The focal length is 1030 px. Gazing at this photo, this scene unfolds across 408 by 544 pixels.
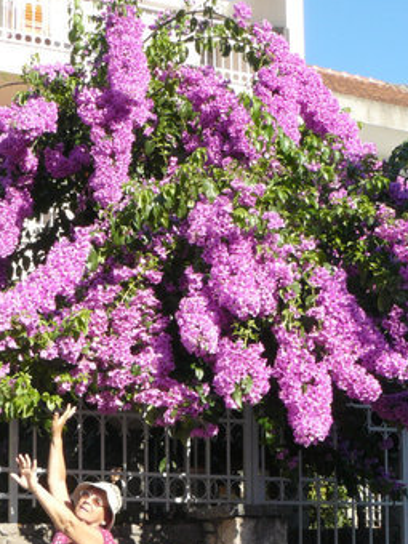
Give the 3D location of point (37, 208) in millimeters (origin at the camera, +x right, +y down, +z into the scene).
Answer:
(-1041, -394, 6444)

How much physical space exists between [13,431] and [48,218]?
162 cm

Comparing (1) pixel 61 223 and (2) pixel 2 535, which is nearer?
(2) pixel 2 535

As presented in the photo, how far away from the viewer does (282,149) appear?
5.83m

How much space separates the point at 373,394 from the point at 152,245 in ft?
4.65

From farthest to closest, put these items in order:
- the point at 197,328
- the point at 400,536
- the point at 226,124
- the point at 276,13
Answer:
the point at 276,13
the point at 400,536
the point at 226,124
the point at 197,328

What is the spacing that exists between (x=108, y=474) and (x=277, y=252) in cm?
178

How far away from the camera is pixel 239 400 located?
5.18 metres

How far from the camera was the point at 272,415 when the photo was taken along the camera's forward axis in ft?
19.6

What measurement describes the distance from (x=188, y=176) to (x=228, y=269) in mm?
610

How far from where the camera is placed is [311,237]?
5.66 metres

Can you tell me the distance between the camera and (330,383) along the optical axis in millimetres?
5308

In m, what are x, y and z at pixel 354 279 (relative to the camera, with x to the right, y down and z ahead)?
(0.86, 0.05, 5.95)

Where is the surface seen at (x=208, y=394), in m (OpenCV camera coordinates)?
(0.03, 0.65, 5.40)

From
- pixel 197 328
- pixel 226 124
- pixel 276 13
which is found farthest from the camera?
pixel 276 13

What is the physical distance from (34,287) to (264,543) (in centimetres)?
217

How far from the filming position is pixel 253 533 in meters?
6.06

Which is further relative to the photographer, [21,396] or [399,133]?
[399,133]

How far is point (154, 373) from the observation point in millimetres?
5292

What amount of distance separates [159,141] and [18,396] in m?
1.97

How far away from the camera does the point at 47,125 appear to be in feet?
19.7

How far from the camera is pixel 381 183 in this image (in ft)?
19.8
